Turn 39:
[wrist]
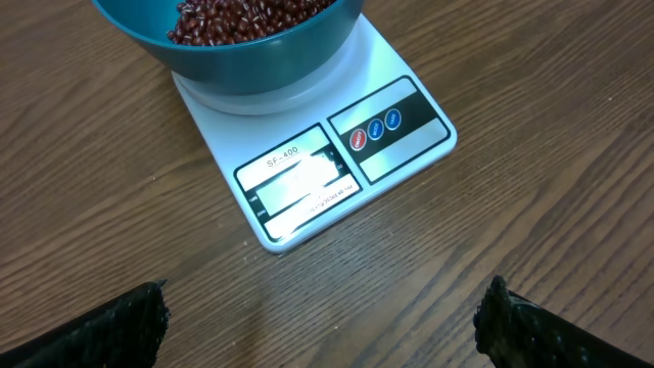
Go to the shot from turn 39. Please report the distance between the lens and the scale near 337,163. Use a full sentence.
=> As far as I can tell, the scale near 337,163 is 0.222 meters from the camera.
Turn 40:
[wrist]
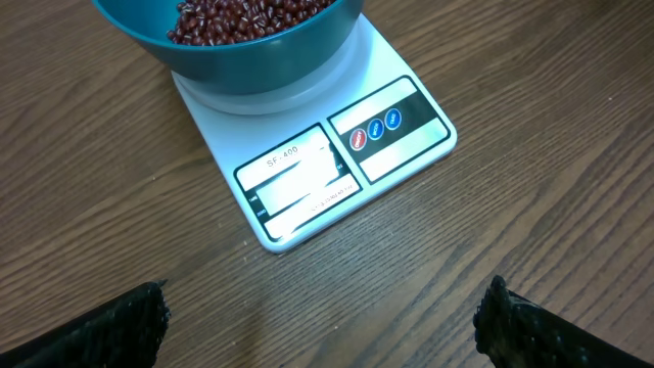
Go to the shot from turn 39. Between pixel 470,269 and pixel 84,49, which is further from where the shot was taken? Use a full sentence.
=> Comparing pixel 470,269 and pixel 84,49, the more distant object is pixel 84,49.
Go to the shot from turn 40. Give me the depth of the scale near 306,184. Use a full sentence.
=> The depth of the scale near 306,184 is 0.218 meters.
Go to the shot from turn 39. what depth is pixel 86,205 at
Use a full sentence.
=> The range from the camera to pixel 86,205 is 0.241 meters.
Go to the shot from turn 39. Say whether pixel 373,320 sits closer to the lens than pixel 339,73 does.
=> Yes
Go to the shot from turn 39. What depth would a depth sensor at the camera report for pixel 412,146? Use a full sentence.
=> The photo places pixel 412,146 at a depth of 0.225 meters.
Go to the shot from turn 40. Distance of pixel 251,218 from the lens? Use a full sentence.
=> Pixel 251,218 lies at roughly 0.213 meters from the camera.
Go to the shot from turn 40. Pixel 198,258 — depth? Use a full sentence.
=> The camera sees pixel 198,258 at a depth of 0.222 meters.
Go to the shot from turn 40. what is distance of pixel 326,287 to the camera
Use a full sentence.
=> The photo places pixel 326,287 at a depth of 0.211 meters.
